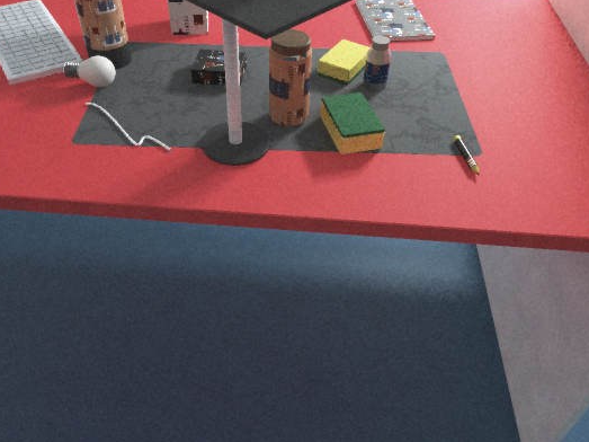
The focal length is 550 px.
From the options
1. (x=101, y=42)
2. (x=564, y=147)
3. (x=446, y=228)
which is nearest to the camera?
(x=446, y=228)

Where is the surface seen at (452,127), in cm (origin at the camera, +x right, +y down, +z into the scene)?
(26.1, -15.4, 91.2)

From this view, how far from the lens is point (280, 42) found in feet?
2.64

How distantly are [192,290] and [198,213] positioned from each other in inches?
33.34

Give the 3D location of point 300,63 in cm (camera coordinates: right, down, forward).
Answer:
(0.8, -23.3, 81.5)

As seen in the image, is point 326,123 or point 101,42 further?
point 101,42

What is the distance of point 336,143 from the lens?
86.2 centimetres

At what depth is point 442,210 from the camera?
30.45 inches

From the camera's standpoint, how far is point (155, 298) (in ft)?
5.08

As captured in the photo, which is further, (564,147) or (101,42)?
(101,42)

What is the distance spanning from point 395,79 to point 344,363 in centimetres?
74.9

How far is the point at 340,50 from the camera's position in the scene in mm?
1020

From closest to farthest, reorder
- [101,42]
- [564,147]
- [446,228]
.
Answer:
1. [446,228]
2. [564,147]
3. [101,42]

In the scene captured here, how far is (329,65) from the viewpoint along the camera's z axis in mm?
987

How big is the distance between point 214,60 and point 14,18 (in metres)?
0.45

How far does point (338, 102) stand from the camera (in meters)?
0.89

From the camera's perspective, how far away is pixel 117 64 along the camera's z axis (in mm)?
1002

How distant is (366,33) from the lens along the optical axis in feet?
3.74

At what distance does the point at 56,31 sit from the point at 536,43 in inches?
37.93

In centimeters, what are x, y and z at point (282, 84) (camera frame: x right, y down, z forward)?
(-1.9, -20.8, 83.8)

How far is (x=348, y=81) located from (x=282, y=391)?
774 millimetres

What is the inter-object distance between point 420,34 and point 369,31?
0.10 m

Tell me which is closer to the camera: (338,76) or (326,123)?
(326,123)
